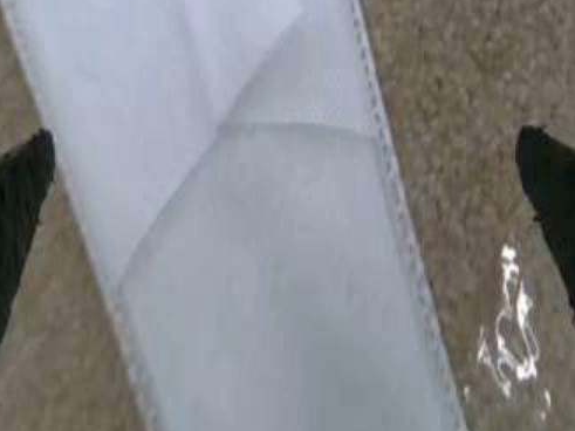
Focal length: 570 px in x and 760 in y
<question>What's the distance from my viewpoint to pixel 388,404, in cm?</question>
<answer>It's 16.8 cm away.</answer>
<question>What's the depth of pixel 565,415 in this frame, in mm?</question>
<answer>Close to 174 mm.</answer>
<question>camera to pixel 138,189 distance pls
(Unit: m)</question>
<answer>Maybe 0.172 m.</answer>
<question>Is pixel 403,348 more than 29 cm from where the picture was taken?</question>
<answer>no</answer>
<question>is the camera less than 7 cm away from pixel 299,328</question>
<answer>no</answer>
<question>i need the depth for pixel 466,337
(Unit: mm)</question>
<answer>Roughly 174 mm.</answer>
